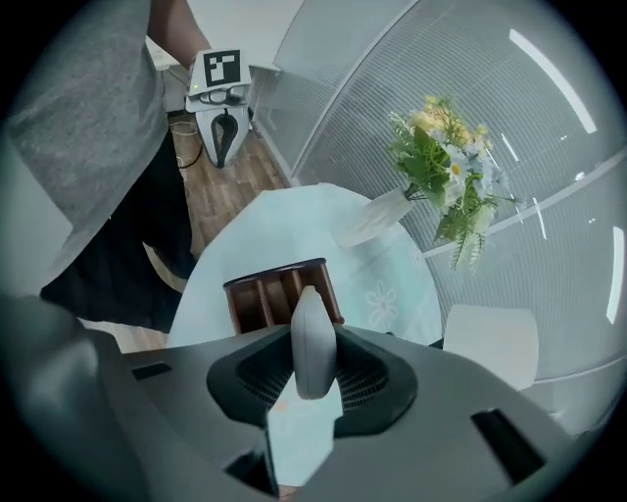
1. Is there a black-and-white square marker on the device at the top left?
Yes, the device has a black-and-white square marker on it.
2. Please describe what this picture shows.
A gripper holds a smooth pale object over a round table with a brown divided box and a white vase of flowers, while a person in a grey shirt stands to the left.
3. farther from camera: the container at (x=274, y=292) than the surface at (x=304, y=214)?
no
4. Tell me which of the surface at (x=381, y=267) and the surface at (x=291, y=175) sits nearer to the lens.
surface at (x=381, y=267)
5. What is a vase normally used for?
Holding flowers
